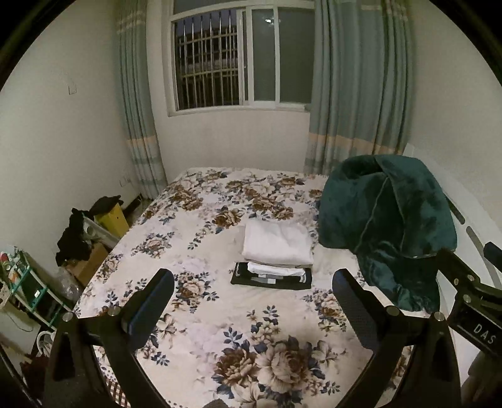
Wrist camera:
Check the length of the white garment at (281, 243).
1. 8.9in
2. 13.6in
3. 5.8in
1.
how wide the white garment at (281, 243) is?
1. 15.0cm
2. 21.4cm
1.
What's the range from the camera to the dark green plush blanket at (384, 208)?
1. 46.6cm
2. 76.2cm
2.
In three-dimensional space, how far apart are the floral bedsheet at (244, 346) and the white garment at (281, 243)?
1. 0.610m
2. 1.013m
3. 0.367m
3.
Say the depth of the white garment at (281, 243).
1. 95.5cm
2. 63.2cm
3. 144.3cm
2.
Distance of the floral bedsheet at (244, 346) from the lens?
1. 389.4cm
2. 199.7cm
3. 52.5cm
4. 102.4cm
3.
